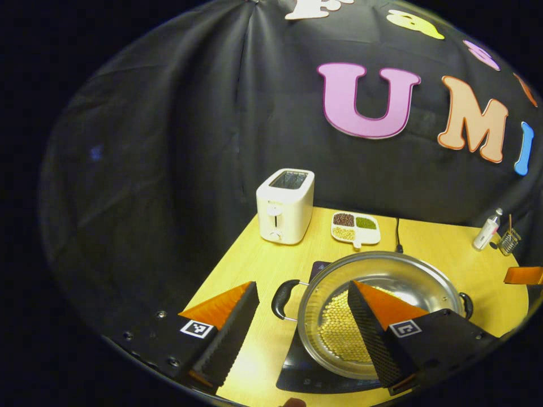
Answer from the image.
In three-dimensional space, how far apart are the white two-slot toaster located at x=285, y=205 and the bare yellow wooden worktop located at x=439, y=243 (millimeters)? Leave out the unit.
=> 525
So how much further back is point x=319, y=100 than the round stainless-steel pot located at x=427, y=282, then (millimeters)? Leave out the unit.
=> 254
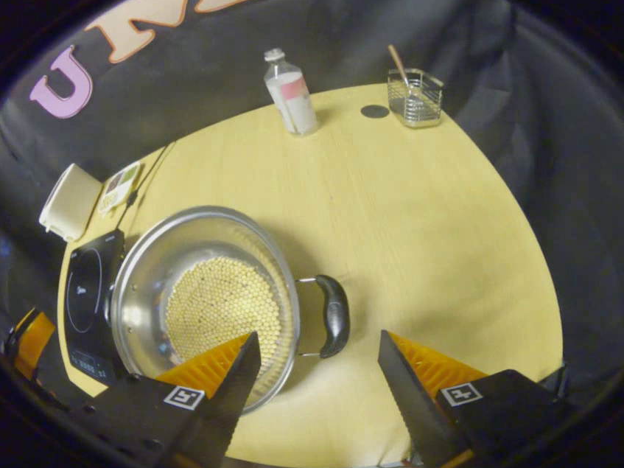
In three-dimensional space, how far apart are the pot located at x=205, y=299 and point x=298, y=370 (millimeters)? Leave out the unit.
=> 165
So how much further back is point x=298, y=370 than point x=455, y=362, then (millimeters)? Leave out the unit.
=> 143
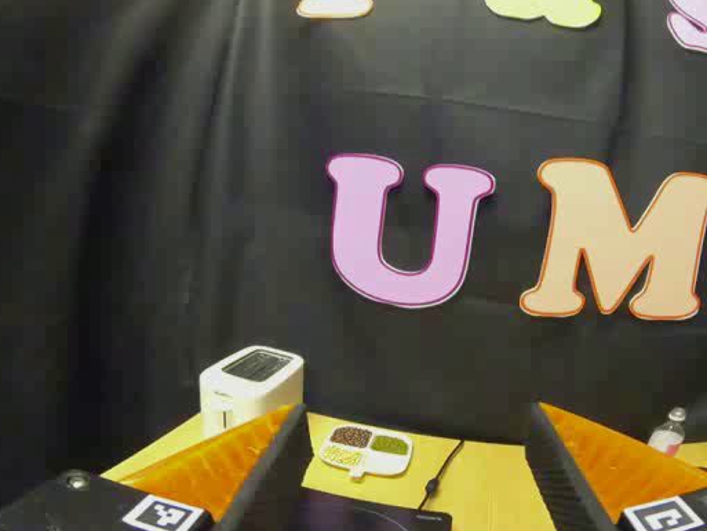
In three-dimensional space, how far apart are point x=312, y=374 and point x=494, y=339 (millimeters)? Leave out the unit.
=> 347
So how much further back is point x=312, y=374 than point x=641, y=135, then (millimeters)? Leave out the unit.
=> 217
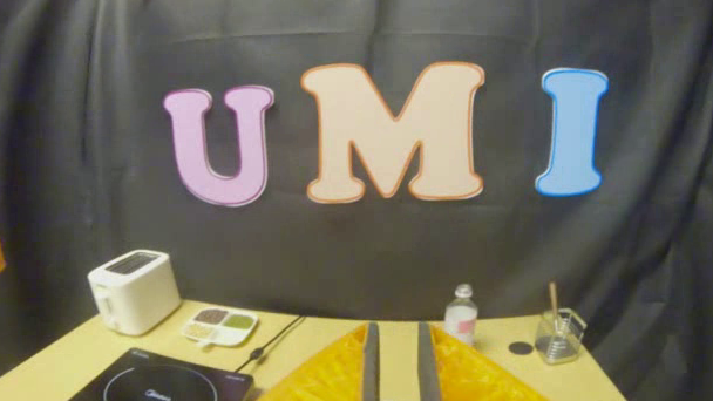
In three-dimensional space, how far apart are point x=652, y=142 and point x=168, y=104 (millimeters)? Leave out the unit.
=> 1182
